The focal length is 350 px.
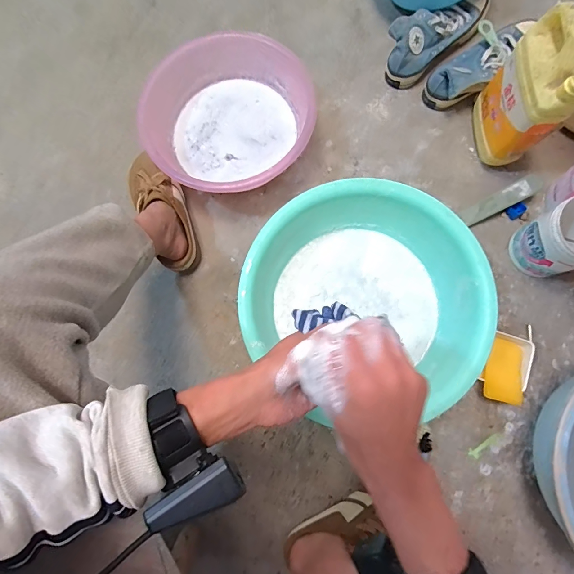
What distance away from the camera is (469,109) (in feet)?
2.303

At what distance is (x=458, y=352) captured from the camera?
1.702ft

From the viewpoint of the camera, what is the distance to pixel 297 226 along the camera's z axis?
22.30 inches

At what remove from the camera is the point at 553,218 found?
0.536 metres

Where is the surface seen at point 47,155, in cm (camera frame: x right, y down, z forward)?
(-49.7, -27.2, 71.6)

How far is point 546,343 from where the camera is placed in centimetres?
61.3

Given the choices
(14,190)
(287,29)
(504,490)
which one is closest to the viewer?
(504,490)

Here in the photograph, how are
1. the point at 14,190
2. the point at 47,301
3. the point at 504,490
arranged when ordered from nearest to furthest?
the point at 47,301 → the point at 504,490 → the point at 14,190

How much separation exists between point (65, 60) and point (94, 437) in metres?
0.861

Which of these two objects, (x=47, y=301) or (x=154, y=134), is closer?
(x=47, y=301)

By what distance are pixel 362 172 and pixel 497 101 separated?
25.5 centimetres

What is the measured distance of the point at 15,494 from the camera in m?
0.216

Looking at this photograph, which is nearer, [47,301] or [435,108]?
[47,301]

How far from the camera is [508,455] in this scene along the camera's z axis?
0.582m

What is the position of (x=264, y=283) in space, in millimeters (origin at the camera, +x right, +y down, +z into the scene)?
(-36, -6, 561)

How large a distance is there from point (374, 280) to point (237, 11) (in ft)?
2.218

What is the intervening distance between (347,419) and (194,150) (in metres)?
0.608

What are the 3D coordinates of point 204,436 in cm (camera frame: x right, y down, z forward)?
(-6.4, 11.6, 26.8)

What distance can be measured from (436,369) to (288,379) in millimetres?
354

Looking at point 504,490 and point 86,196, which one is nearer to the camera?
point 504,490

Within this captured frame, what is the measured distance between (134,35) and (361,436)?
3.039ft

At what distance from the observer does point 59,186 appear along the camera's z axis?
0.713m

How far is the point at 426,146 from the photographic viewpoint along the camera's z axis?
0.699 m
